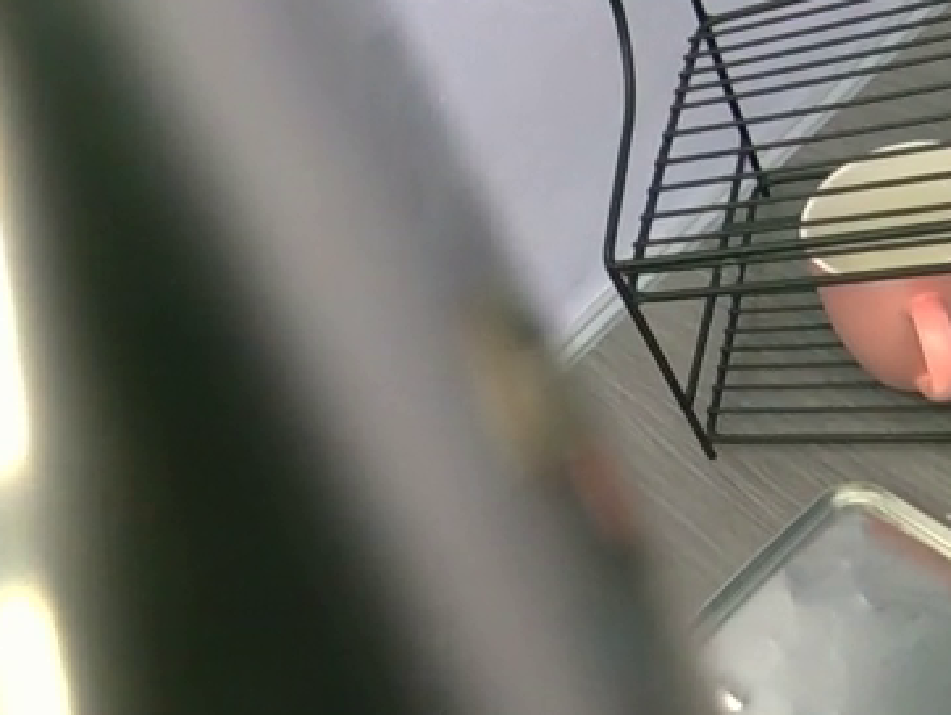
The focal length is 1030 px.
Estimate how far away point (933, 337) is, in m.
0.429
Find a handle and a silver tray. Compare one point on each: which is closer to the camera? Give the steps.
Handle: at (939, 345), depth ≈ 42.7 cm
Silver tray: at (876, 645), depth ≈ 48.3 cm
Comparison: 42.7 < 48.3
Answer: handle
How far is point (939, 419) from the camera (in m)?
0.518
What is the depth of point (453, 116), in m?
0.608
